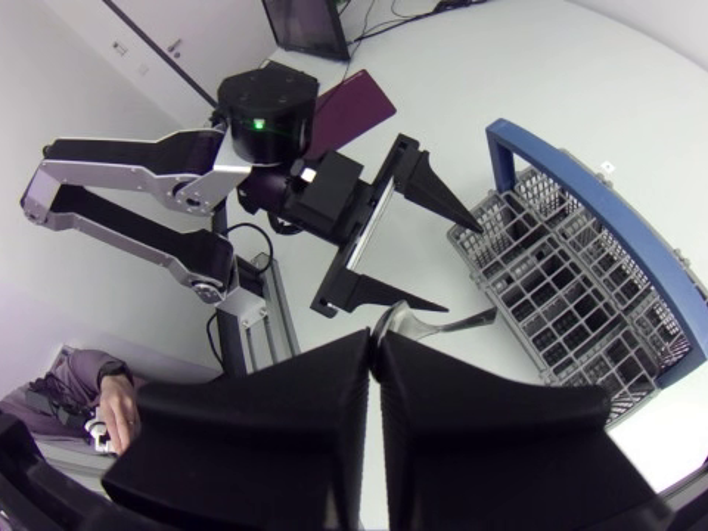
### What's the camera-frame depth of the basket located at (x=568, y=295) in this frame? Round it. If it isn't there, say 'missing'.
roughly 22 cm

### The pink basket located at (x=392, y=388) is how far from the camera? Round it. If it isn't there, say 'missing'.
missing

